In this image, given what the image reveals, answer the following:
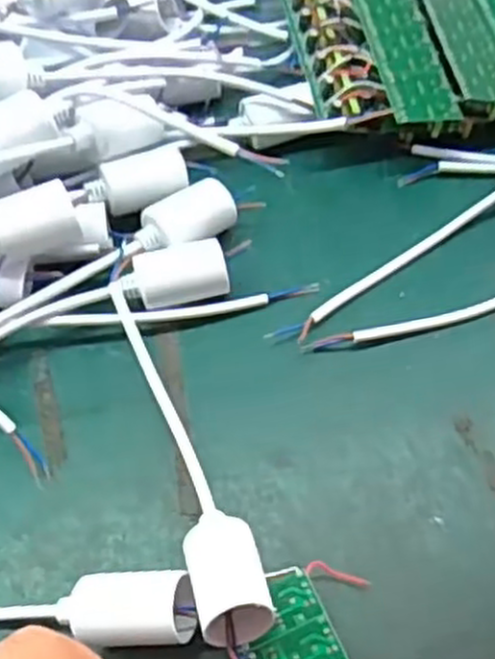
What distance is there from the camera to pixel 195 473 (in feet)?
1.09

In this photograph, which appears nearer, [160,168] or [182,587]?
[182,587]

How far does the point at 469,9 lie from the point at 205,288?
0.26 meters

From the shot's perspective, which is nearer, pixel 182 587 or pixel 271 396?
pixel 182 587

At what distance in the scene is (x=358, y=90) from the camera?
44.4 centimetres

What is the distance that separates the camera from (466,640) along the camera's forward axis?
0.969 feet

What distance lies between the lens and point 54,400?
0.38 metres

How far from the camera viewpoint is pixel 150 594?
287 millimetres

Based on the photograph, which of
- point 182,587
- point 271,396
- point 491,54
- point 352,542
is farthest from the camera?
point 491,54

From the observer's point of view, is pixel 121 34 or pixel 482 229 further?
pixel 121 34

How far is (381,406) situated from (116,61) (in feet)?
0.82

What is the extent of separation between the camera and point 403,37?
47.5 centimetres

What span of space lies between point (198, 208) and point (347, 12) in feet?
0.58

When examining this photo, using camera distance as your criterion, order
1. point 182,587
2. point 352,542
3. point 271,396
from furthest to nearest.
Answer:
point 271,396 → point 352,542 → point 182,587

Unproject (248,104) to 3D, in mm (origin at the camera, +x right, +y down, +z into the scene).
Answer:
(2, -125, 454)

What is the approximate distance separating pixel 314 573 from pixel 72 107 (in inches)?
10.39

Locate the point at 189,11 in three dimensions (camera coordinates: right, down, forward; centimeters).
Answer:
(-3.4, -20.0, 52.4)

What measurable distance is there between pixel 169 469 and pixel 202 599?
0.259ft

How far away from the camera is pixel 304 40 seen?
0.48m

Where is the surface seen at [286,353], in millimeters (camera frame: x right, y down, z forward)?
(20, 13, 384)

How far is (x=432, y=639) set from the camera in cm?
29.7

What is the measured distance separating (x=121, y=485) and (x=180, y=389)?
0.06 meters

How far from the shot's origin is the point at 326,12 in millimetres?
491
